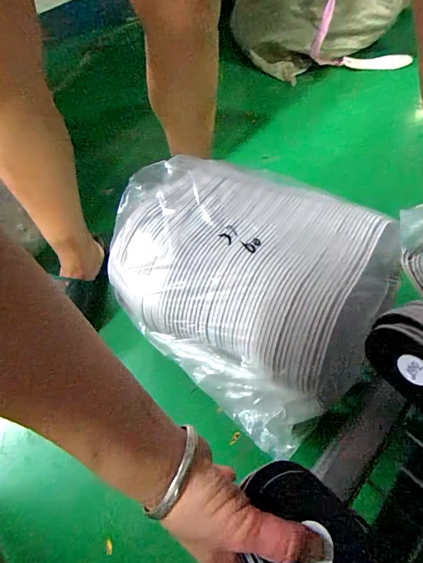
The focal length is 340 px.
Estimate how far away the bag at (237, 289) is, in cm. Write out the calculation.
Endpoints: (121, 198), (390, 306)
Real size ≈ 33.3 cm
Apparent size = √((390 − 121)² + (306 − 198)²) = 290 px
Distance = focal length × real size ÷ apparent size = 340 × 33.3 ÷ 290 = 39.0 cm
